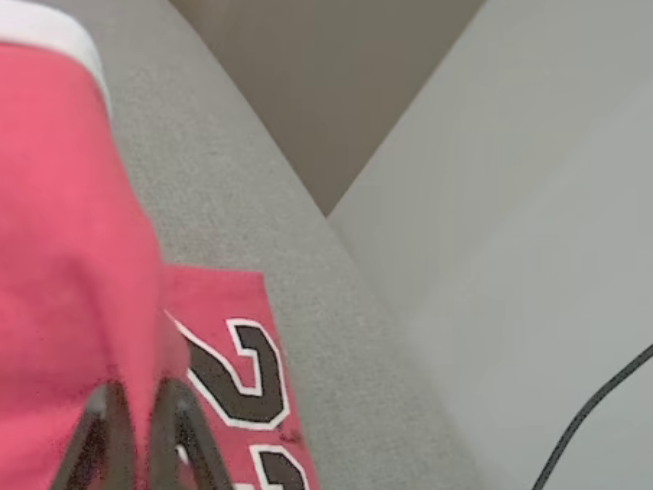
The surface at column 515, row 126 appears at a camera distance of 694 millimeters.
The depth of the surface at column 383, row 205 is 782 millimeters.
The estimated depth of the surface at column 494, row 133 from the camera is 706 millimeters.
Relative to the camera, the surface at column 353, row 29 sits at a depth of 605 millimeters.
The surface at column 377, row 93 appears at a camera distance of 684 millimeters.
The distance from the surface at column 515, row 126 to the surface at column 383, row 205 is 147 millimeters.
Straight-line distance, the surface at column 353, row 29 to the surface at column 455, row 94: 154 millimeters.
